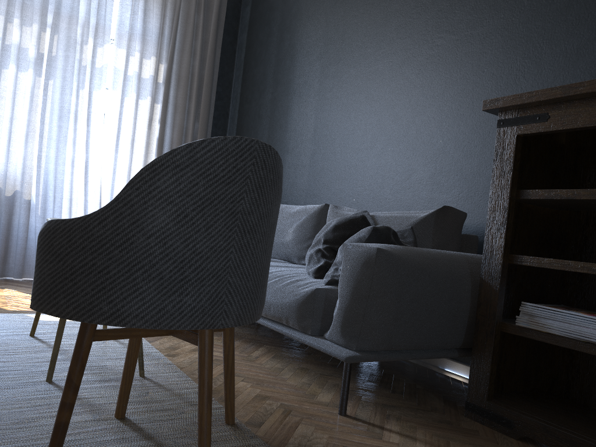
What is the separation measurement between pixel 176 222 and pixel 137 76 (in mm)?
3715

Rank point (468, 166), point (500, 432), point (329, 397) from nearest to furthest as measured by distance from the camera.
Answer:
point (500, 432) → point (329, 397) → point (468, 166)

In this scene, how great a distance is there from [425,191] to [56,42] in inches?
124

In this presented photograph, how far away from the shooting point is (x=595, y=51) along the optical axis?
6.74ft

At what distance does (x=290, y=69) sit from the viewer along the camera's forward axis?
4.14 m

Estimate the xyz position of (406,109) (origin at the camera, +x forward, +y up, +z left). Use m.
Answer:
(2.95, 0.70, -0.62)

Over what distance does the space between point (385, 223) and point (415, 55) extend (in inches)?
43.0

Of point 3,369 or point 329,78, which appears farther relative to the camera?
point 329,78

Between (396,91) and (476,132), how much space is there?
2.27ft

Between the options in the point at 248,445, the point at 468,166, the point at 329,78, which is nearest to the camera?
the point at 248,445

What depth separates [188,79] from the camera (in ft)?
15.2

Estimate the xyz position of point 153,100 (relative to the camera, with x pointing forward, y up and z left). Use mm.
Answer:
(4486, 1142, 1257)

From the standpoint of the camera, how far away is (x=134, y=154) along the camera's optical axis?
442cm

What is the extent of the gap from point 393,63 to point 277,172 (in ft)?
6.82

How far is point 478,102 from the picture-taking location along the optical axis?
99.2 inches

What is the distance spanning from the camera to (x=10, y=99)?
13.0ft

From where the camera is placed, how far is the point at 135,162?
14.5 feet

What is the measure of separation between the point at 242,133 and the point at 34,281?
374 cm

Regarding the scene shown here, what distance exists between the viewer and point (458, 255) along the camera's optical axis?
203 centimetres

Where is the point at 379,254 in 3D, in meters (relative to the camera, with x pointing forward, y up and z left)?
(1.72, -0.08, -0.27)

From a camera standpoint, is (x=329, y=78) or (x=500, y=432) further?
(x=329, y=78)

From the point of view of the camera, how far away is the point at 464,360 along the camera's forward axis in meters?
2.44

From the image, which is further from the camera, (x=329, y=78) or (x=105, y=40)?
(x=105, y=40)
